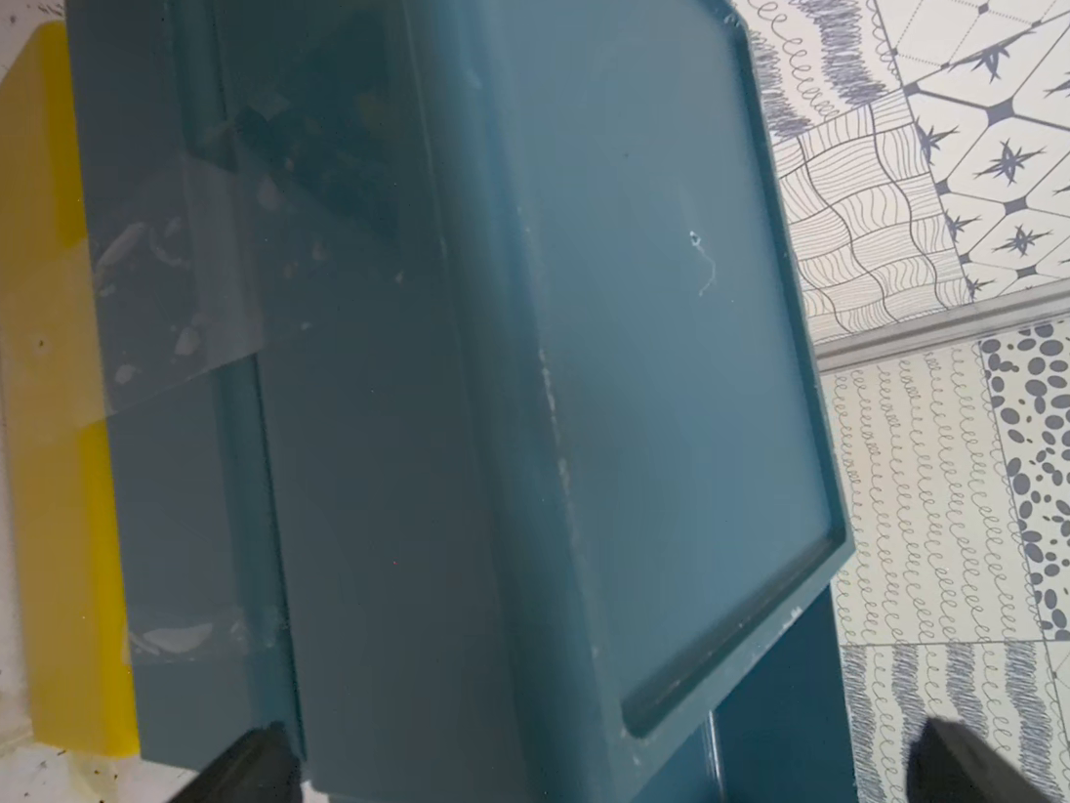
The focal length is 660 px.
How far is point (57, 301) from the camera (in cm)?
19.1
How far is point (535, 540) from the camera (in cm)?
10.5
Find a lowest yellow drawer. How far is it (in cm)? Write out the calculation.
Pixel: (56, 431)
Endpoints: (17, 54), (86, 752)
Size in pixels = √((86 − 17)² + (752 − 54)²) = 701 px
Physical size ≈ 19.8 cm
Depth = focal length × physical size ÷ size in pixels = 660 × 19.8 ÷ 701 = 18.6 cm
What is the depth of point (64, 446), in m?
0.188
